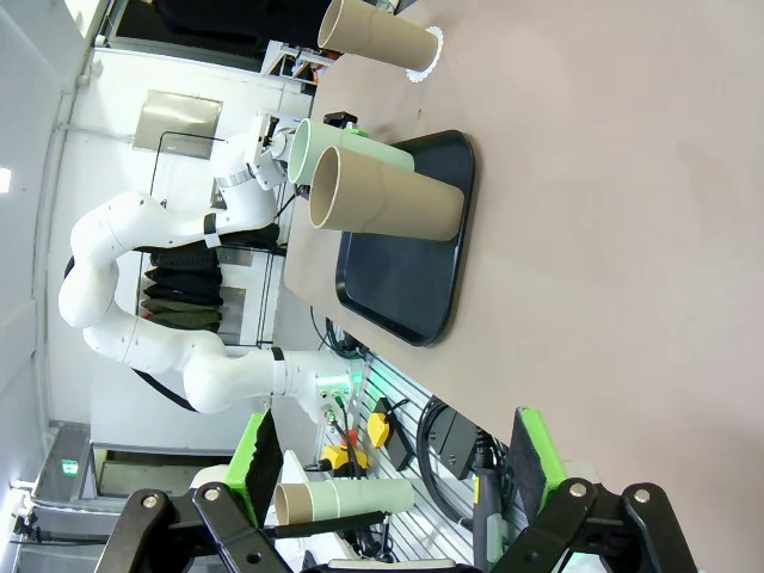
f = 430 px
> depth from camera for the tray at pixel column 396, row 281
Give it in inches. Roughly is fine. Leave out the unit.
24
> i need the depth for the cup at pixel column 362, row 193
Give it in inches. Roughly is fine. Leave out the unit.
16
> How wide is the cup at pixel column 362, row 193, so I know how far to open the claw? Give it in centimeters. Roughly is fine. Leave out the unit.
7
